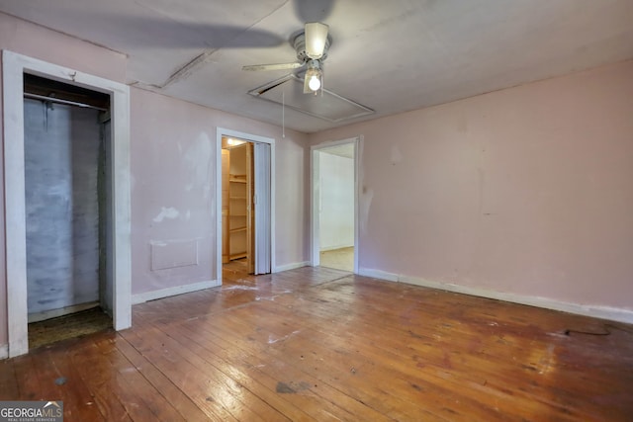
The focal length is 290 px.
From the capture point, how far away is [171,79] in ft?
10.2

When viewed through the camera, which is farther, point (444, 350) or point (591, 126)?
point (591, 126)

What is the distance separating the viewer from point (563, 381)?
1.84m

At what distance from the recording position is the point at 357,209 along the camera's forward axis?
4820 millimetres

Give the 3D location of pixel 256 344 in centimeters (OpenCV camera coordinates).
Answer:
(-49, 109, 236)

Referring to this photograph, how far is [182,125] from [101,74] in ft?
4.23

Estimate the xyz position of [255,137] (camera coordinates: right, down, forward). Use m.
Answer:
(-0.97, -1.17, 4.61)

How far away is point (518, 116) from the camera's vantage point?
3.32 metres

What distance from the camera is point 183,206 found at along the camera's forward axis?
377 centimetres

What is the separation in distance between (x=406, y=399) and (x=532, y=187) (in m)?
2.83

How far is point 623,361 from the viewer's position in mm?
2096

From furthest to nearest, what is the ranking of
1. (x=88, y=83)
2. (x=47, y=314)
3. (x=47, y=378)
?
(x=47, y=314) > (x=88, y=83) > (x=47, y=378)

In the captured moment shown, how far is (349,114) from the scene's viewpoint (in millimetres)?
4301

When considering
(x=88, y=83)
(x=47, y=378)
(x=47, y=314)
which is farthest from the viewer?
(x=47, y=314)

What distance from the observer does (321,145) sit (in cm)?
528

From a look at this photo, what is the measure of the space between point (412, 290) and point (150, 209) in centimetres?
352

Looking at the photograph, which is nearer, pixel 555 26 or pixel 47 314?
pixel 555 26

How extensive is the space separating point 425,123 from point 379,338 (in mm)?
2988

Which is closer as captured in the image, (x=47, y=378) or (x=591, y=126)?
(x=47, y=378)

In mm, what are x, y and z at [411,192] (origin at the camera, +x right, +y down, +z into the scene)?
(1394, -275, 4207)

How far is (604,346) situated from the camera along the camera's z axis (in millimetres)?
2307

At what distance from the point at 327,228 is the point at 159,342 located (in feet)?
17.9

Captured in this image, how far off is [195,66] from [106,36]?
713 millimetres
